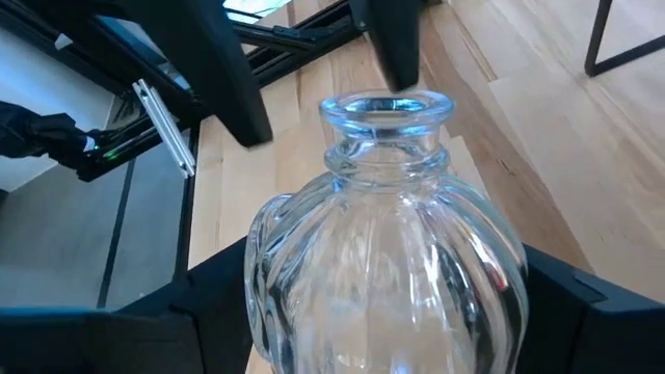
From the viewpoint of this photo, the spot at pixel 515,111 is 32.3 cm away.
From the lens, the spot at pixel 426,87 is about 38.4 cm away.
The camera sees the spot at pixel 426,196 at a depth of 6.9 cm.
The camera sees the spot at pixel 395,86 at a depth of 6.3 cm.
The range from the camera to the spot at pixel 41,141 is 55.2 cm.
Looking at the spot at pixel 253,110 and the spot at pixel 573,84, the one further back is the spot at pixel 573,84.
